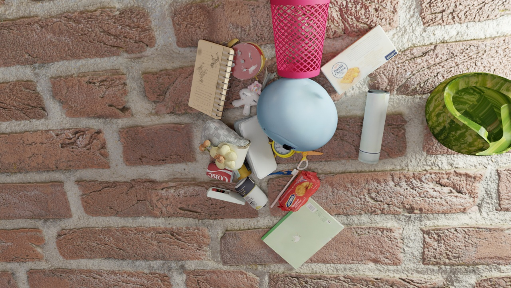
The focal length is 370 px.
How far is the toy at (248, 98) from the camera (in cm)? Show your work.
Edges: (261, 86), (242, 113)
Real size: about 10.9 cm
Size in pixels = sqrt((261 - 242)^2 + (113 - 86)^2) = 33 px
Depth = focal length * real size / size in pixels = 370 * 10.9 / 33 = 122.2 cm
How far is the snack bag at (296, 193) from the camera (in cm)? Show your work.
Edges: (315, 172), (284, 210)
Real size: about 17.1 cm
Size in pixels = sqrt((315 - 284)^2 + (210 - 172)^2) = 49 px
Depth = focal length * real size / size in pixels = 370 * 17.1 / 49 = 129.1 cm
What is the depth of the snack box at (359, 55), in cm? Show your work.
Edges: (329, 82), (388, 37)
Real size: about 22.4 cm
Size in pixels = sqrt((388 - 329)^2 + (82 - 37)^2) = 74 px
Depth = focal length * real size / size in pixels = 370 * 22.4 / 74 = 112.0 cm
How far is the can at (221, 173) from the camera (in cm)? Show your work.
Edges: (207, 167), (232, 179)
Real size: about 10.0 cm
Size in pixels = sqrt((232 - 207)^2 + (179 - 167)^2) = 28 px
Depth = focal length * real size / size in pixels = 370 * 10.0 / 28 = 132.1 cm
